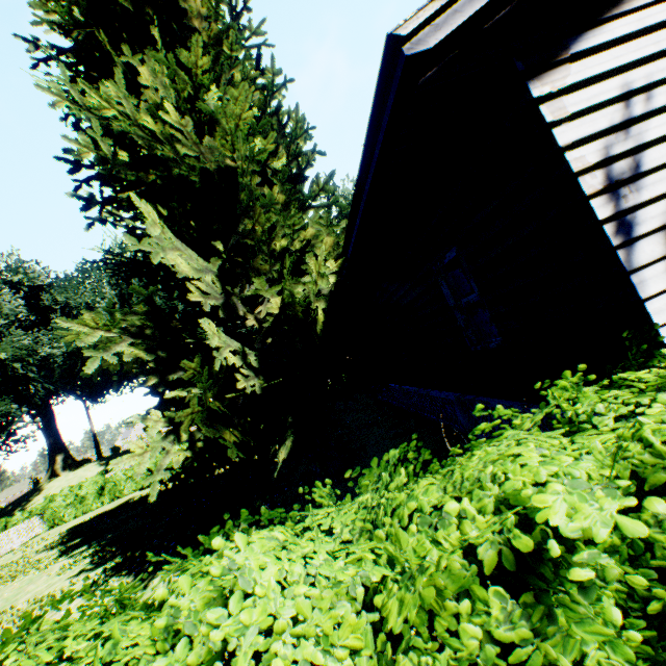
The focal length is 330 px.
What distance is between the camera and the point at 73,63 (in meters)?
9.88

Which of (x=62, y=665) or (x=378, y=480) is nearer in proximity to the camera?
(x=378, y=480)

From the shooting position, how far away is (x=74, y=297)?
45.2m

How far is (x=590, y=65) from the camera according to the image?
2.89m

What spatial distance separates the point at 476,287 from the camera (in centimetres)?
479

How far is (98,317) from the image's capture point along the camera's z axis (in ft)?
20.9

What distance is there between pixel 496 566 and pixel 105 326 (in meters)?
7.75

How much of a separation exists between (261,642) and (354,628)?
0.31 metres

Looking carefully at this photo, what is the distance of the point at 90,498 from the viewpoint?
80.0 feet

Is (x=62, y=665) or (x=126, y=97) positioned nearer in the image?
(x=62, y=665)

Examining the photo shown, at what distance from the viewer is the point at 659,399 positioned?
1255mm

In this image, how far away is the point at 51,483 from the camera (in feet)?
142

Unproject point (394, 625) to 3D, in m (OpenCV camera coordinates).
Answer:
(0.19, 0.90, 1.02)

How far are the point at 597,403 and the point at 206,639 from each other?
218 cm

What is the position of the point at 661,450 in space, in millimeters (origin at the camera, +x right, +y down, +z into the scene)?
(1106, 394, 1122)

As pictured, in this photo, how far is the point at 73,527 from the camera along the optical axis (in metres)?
20.8

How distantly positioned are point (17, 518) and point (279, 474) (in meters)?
36.8

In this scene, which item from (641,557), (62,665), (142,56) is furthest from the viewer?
(142,56)

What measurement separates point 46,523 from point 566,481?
3481cm

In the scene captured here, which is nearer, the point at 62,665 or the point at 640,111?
the point at 640,111

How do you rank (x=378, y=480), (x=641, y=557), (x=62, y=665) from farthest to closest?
(x=62, y=665)
(x=378, y=480)
(x=641, y=557)

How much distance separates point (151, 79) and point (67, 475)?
177 ft

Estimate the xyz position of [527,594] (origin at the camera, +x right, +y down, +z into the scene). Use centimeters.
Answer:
(59, 80, 102)
